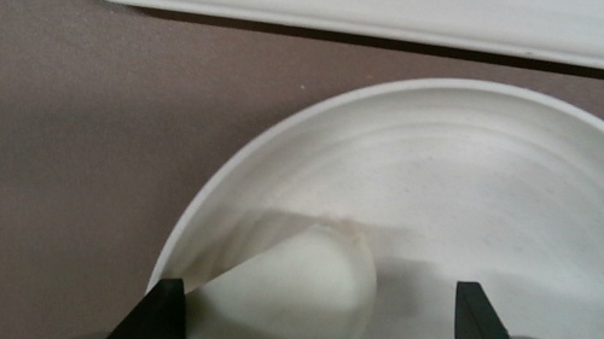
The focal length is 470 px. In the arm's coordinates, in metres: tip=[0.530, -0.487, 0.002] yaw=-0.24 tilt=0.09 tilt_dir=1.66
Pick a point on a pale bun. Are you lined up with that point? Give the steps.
Pale bun: pixel (286, 322)
Spot straight below the gripper: (319, 309)
Error right in the picture ~ -0.007 m
Error up in the picture ~ 0.005 m, after correcting for the viewing angle (in raw pixels, the point is below the landing spot)
Picture right, in the arm's axes = (cos(yaw), sin(yaw)) = (cos(-0.24), sin(-0.24)) = (0.971, -0.238)
Picture up, in the arm's axes = (-sin(yaw), cos(yaw)) = (0.238, 0.971)
Move = error right * picture right + error up * picture up = -0.007 * (0.971, -0.238) + 0.005 * (0.238, 0.971) = (-0.006, 0.007) m
Target = tip + move = (0.530, -0.487) + (-0.006, 0.007) = (0.524, -0.480) m
Length of the move = sqrt((-0.006)**2 + 0.007**2) = 0.009 m
Lined up (within 0.02 m)? 0.009 < 0.02, so yes
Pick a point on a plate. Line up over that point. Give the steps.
Plate: pixel (539, 202)
Spot straight below the gripper: (319, 309)
Error right in the picture ~ 0.079 m
Error up in the picture ~ 0.036 m
Picture right, in the arm's axes = (cos(yaw), sin(yaw)) = (cos(-0.24), sin(-0.24)) = (0.971, -0.238)
Picture up, in the arm's axes = (-sin(yaw), cos(yaw)) = (0.238, 0.971)
Move = error right * picture right + error up * picture up = 0.079 * (0.971, -0.238) + 0.036 * (0.238, 0.971) = (0.085, 0.016) m
Target = tip + move = (0.530, -0.487) + (0.085, 0.016) = (0.615, -0.471) m
Length of the move = sqrt(0.085**2 + 0.016**2) = 0.086 m
Already lined up (within 0.02 m)? 0.086 >= 0.02, so no
